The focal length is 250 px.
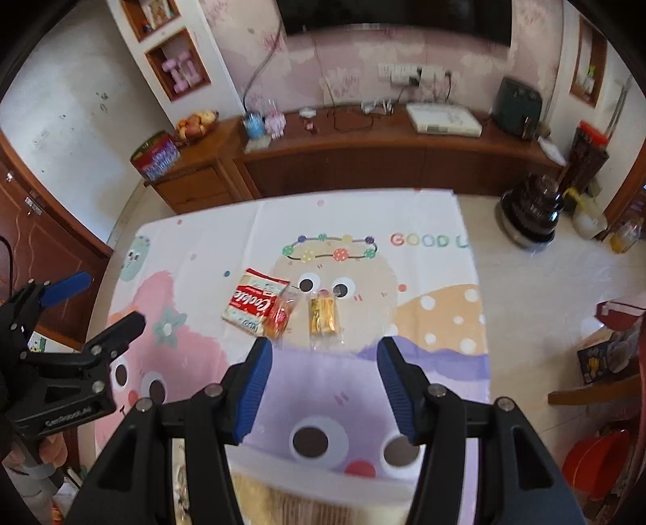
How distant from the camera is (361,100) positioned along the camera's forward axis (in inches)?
41.83

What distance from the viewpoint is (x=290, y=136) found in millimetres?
1013

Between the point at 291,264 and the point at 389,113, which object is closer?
the point at 291,264

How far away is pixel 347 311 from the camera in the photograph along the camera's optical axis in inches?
11.42

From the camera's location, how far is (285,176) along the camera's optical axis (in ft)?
3.755

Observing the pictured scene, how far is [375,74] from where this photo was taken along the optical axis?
0.906 metres

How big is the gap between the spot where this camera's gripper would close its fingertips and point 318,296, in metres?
0.177

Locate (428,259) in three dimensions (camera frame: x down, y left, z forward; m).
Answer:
(-0.025, -0.136, 0.300)

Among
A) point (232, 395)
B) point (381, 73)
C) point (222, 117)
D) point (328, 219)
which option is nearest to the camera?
point (232, 395)

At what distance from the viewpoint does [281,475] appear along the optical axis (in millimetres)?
213

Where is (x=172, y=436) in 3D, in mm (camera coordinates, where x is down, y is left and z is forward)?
(56, 54, 62)

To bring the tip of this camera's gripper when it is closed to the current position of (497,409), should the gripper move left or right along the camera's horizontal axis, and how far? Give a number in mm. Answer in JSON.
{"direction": "right", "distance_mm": 58}

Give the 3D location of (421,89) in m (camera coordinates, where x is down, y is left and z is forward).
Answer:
(-0.971, -0.504, 0.923)

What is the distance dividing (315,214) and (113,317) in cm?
45.6

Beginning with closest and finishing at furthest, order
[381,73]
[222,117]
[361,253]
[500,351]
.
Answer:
[361,253], [500,351], [381,73], [222,117]

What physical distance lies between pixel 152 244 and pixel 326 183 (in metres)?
0.922

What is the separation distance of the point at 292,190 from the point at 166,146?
2.297ft

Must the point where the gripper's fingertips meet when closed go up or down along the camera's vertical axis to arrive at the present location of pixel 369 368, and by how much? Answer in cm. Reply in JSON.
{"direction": "down", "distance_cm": 6.3}

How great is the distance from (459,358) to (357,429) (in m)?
0.138

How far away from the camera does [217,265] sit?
1.180 ft

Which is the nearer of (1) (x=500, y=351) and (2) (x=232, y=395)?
(2) (x=232, y=395)

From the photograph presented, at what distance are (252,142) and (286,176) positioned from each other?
25.6 cm

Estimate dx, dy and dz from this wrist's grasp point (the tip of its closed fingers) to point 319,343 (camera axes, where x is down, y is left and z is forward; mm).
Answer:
(39, 7, 150)

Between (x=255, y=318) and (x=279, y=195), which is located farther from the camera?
(x=279, y=195)

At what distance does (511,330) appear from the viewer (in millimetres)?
814

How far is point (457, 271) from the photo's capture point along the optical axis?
284 mm

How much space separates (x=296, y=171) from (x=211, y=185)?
41.2 cm
